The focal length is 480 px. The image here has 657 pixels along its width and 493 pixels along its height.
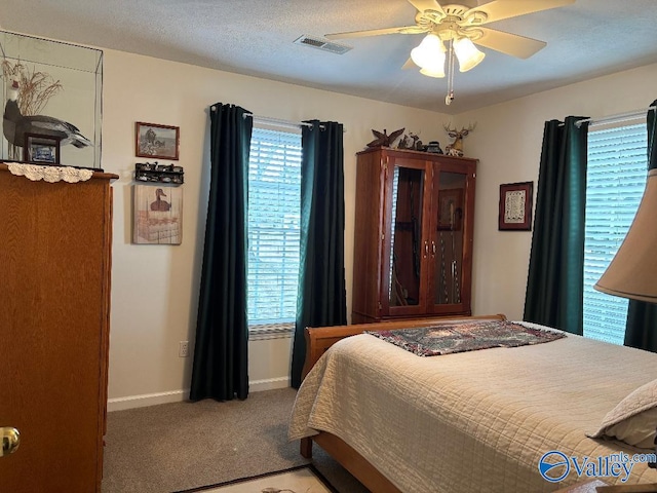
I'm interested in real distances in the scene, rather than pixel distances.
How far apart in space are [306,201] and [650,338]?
2498 mm

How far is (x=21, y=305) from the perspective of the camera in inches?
69.8

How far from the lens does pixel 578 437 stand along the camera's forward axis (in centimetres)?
138

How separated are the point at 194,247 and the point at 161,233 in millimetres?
258

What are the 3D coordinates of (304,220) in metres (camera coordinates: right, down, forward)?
(-0.19, -0.21, 3.83)

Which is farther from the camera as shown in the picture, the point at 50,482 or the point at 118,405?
the point at 118,405

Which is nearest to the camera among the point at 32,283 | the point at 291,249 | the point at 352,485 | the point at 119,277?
the point at 32,283

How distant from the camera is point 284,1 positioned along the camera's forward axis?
7.88 feet

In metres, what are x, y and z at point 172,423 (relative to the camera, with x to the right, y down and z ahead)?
(-1.01, 1.15, 3.12)

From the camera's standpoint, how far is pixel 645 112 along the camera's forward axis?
3.08 metres

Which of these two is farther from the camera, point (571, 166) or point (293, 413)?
point (571, 166)

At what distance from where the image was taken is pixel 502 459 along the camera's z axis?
1488 mm

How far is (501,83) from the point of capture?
11.9 feet

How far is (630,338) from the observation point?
9.82 feet

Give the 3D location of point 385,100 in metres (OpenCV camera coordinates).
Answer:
(0.50, -1.28, 4.18)

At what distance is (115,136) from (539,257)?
3157 mm

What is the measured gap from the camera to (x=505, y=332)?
271 centimetres

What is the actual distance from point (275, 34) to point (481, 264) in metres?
2.64

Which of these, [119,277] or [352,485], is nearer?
[352,485]

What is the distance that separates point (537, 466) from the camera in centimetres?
138

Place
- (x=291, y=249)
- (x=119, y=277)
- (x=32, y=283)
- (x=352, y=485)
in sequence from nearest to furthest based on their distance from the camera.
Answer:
(x=32, y=283) → (x=352, y=485) → (x=119, y=277) → (x=291, y=249)

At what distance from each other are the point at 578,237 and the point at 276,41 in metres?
2.44

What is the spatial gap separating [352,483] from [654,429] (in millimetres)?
1585
